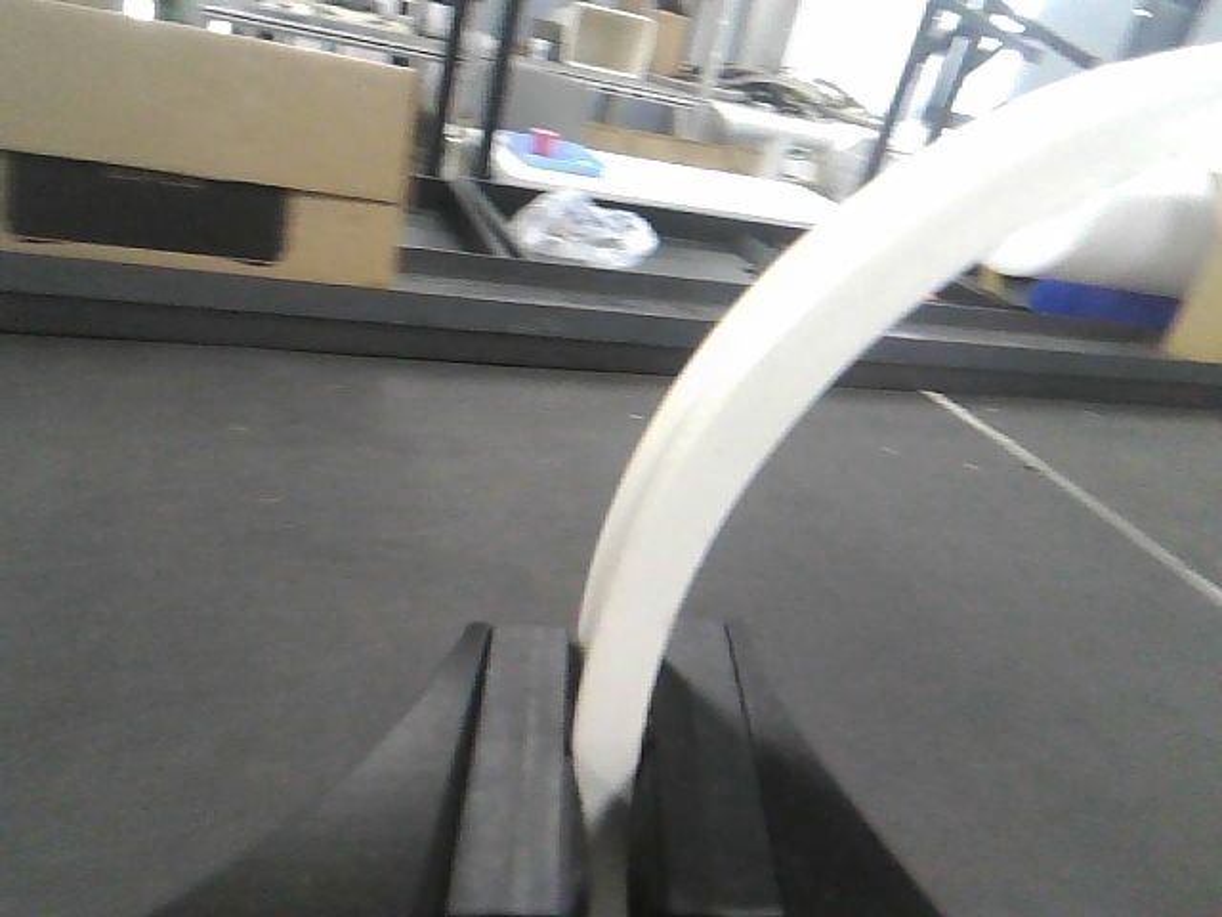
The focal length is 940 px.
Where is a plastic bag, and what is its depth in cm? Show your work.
Pixel: (569, 239)
Endpoints: (514, 216), (657, 240)
Size in pixels = sqrt((657 - 514)^2 + (240 - 216)^2) = 145 px
Real size ≈ 28.0 cm
Depth = focal length * real size / size in pixels = 940 * 28.0 / 145 = 181.5 cm
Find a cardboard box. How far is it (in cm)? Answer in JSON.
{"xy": [163, 144], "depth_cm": 86.1}
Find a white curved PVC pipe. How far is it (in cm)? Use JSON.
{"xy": [1079, 134], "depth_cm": 9.3}
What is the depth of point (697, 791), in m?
0.084
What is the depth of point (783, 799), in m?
0.082
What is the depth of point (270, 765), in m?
0.507
